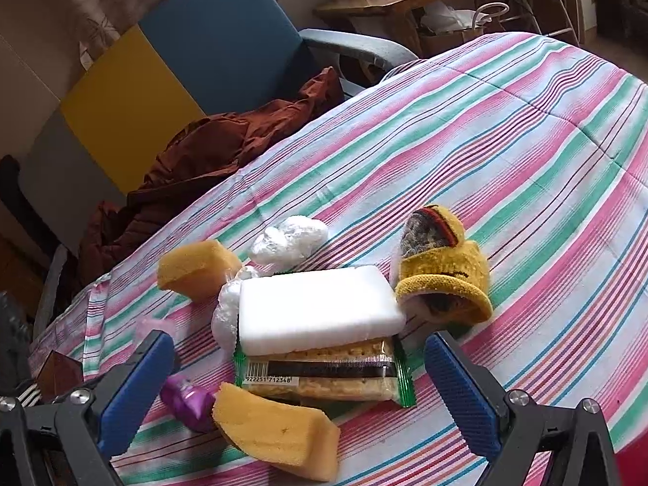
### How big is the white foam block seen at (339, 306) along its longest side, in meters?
about 0.09 m

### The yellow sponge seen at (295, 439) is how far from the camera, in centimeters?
about 12 cm

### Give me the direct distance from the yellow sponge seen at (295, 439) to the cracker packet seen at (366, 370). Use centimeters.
about 6 cm

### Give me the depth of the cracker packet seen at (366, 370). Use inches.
about 7 in

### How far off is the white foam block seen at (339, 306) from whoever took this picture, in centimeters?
about 17 cm

